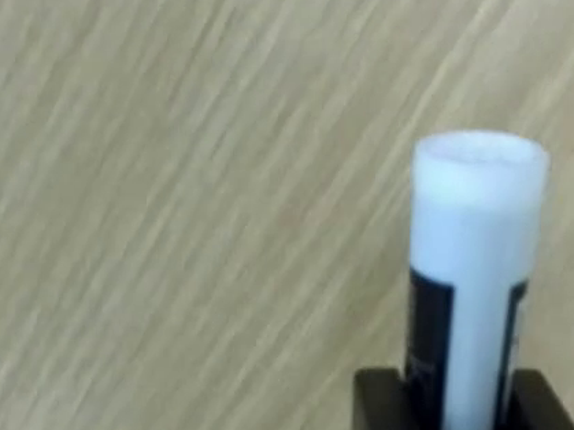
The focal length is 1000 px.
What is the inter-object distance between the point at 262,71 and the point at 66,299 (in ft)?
0.218

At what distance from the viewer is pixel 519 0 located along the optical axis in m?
0.209

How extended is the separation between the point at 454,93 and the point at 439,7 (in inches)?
0.70

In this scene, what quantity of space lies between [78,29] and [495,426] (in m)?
0.114

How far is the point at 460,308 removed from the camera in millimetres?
148

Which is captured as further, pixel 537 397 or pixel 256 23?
pixel 256 23

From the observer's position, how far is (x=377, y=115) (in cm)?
21.5

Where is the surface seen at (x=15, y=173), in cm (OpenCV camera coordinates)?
(-5.8, -0.9, 21.4)

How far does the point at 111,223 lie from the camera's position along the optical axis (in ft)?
0.718

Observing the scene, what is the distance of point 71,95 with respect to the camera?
210 millimetres

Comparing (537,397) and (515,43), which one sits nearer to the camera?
(537,397)

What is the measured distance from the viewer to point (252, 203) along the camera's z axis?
219mm

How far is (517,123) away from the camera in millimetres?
217

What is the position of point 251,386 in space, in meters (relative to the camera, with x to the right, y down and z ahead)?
(-0.008, 0.040, 0.233)

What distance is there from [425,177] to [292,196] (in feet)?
0.243

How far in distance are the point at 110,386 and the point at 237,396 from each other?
30mm

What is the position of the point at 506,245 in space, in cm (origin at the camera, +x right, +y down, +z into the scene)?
(3.1, 0.5, 14.6)

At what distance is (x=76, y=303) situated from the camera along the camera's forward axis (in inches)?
8.82

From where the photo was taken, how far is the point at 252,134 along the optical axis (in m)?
0.215

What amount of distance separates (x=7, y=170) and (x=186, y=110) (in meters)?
0.040
